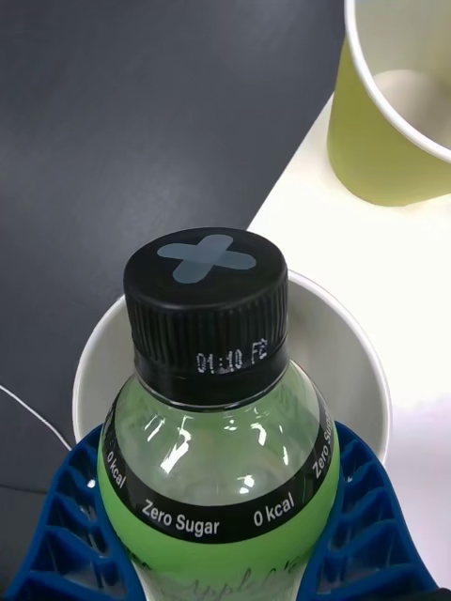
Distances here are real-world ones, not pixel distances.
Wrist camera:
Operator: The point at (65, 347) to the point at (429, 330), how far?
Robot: About 97.5 cm
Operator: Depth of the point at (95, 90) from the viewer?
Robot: About 104.9 cm
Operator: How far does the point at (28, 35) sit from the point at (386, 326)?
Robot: About 132.9 cm
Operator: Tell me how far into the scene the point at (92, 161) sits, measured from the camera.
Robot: About 104.3 cm
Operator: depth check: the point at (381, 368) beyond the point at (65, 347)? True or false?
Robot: False
